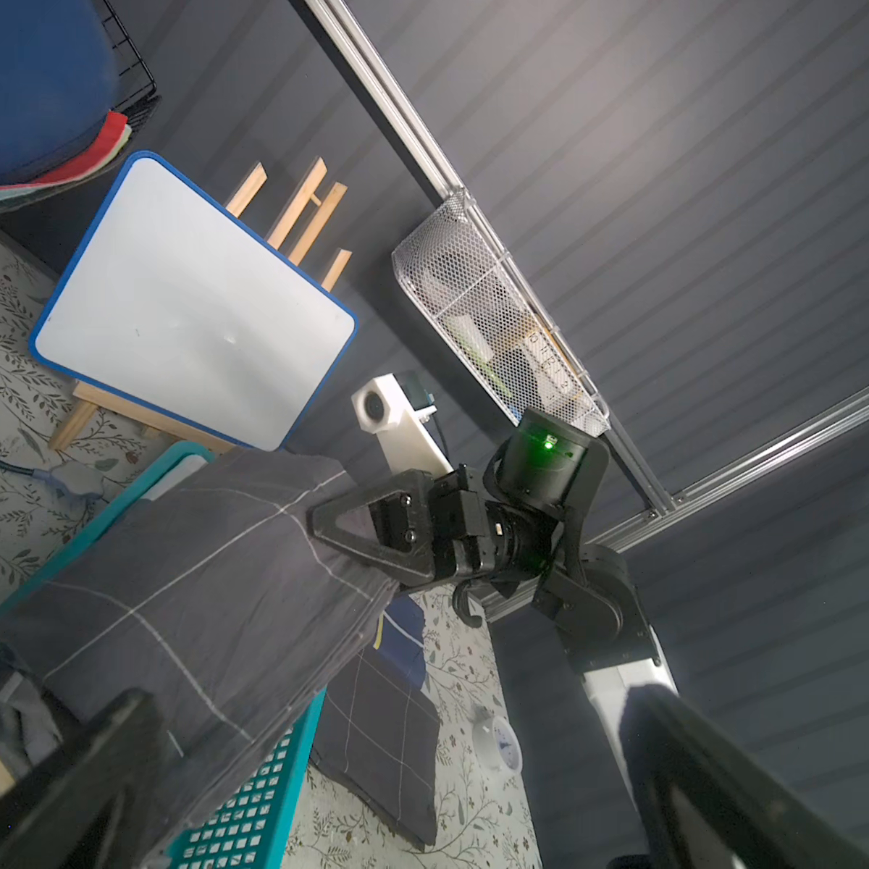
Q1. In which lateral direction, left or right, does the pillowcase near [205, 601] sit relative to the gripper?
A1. That's left.

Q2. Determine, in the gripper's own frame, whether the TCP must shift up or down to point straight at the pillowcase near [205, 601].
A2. Go down.

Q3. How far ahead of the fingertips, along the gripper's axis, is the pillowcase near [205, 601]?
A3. Approximately 11.6 centimeters.

